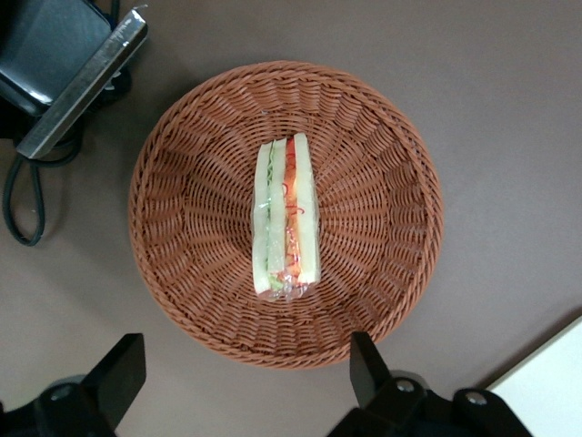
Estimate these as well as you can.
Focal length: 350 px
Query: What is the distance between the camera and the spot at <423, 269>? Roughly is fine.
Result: Approximately 0.32 m.
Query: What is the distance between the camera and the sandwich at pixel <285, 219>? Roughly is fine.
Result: Approximately 0.28 m.
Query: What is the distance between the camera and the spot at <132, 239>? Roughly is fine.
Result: Approximately 0.34 m.
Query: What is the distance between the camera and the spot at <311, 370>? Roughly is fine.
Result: Approximately 0.42 m.
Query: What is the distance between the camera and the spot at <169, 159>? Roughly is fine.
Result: Approximately 0.33 m.
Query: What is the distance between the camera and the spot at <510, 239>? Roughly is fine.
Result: Approximately 0.37 m.
